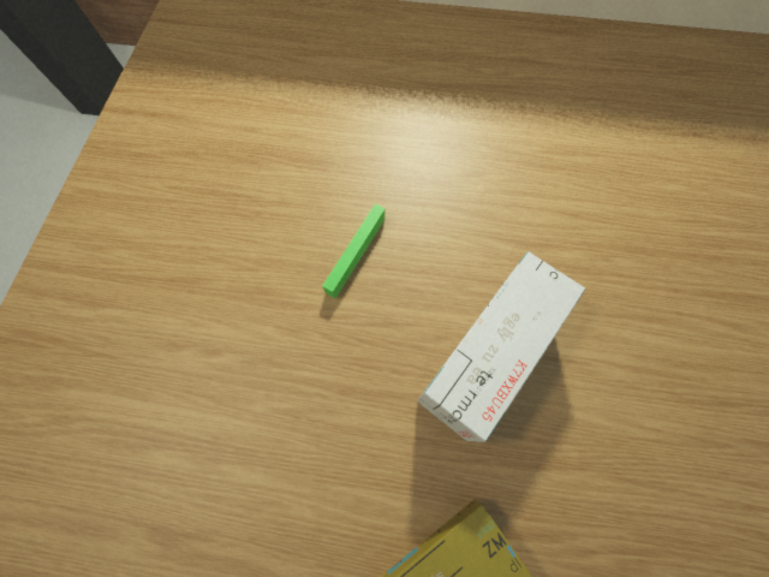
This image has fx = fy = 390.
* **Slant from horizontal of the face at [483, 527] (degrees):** 0
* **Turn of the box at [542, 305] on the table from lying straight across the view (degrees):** 52
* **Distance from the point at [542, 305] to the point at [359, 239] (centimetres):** 18
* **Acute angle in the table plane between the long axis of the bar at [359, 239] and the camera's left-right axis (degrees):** 61
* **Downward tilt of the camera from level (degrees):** 69
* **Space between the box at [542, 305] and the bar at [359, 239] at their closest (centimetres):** 12
